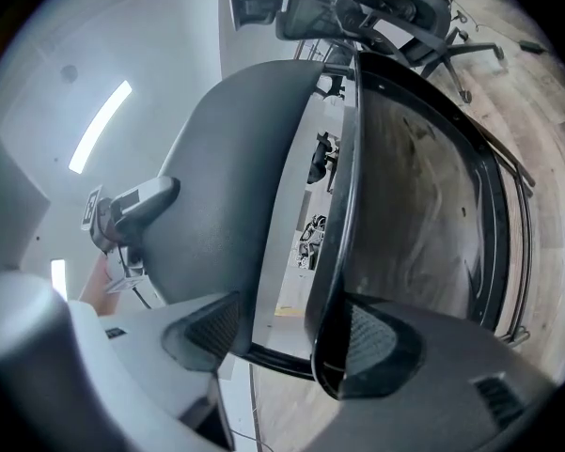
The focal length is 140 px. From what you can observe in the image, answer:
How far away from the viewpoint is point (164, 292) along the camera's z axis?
0.140 metres

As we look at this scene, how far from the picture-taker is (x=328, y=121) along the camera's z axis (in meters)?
0.287

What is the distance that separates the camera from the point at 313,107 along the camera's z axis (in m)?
0.248

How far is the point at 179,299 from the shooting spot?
139 mm

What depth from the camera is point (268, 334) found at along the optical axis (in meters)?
0.214

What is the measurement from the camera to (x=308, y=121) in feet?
0.796

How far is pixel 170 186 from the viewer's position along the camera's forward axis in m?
0.144

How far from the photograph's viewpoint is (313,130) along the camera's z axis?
25.4cm
